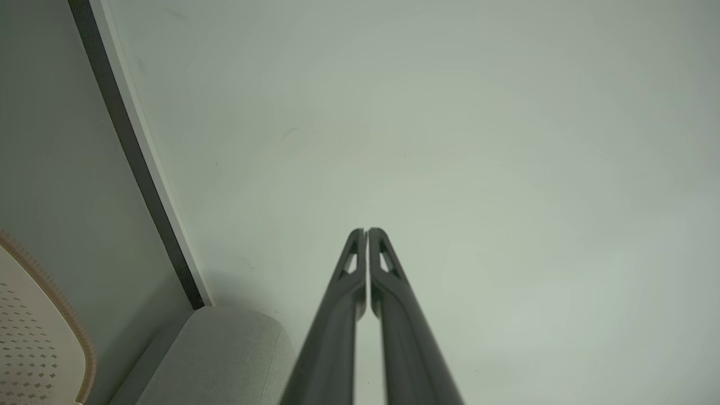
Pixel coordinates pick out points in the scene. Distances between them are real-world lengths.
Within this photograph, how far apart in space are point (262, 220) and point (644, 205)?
0.945 m

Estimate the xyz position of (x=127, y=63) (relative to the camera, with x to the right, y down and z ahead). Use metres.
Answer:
(-0.451, -0.292, 0.506)

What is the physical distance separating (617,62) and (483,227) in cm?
42.1

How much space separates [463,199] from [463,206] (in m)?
0.018

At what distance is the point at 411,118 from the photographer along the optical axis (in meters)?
0.563

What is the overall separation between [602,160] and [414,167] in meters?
0.423

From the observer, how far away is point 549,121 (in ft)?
1.839

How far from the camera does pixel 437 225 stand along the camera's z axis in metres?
0.690

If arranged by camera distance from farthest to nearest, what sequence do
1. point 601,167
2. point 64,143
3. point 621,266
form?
point 621,266 > point 601,167 > point 64,143

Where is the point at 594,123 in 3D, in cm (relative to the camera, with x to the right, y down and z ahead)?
(49.2, -19.2, 56.0)

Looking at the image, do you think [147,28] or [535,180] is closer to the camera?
[147,28]

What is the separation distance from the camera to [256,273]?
77.4 centimetres

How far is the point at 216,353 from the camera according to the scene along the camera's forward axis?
59.4cm

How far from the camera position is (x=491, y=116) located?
0.559 m

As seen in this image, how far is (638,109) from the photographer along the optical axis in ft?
1.777

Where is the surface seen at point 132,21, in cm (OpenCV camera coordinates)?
(-41.8, -35.4, 47.3)

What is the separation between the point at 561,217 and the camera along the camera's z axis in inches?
26.53

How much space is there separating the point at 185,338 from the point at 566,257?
0.985m

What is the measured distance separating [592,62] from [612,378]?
1163 millimetres

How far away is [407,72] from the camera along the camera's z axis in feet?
1.704

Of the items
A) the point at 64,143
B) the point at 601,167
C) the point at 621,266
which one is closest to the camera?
the point at 64,143

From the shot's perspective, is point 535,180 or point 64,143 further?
point 535,180
